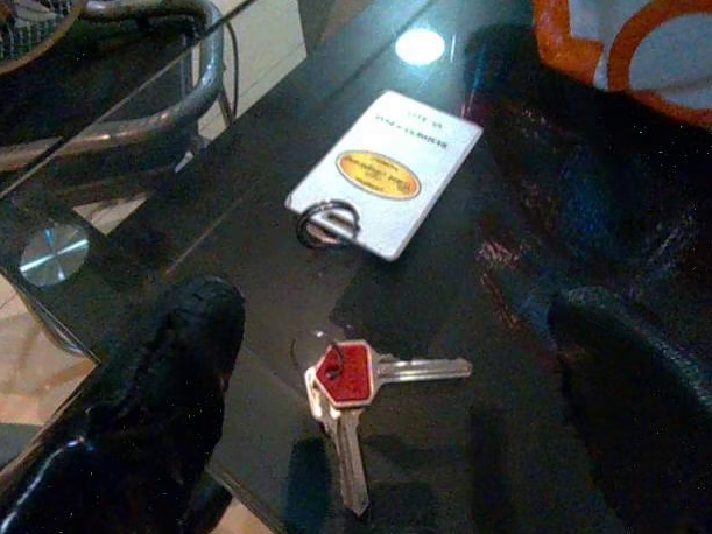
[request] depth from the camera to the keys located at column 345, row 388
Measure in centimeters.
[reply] 14.9 cm
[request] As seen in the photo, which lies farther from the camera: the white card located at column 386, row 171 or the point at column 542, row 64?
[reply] The point at column 542, row 64
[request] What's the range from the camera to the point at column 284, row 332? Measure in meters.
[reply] 0.169 m
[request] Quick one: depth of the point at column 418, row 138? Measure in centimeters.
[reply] 20.1 cm
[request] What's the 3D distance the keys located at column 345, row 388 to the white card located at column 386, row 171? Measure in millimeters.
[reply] 89 mm
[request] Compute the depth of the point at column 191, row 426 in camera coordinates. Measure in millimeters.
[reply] 75 mm
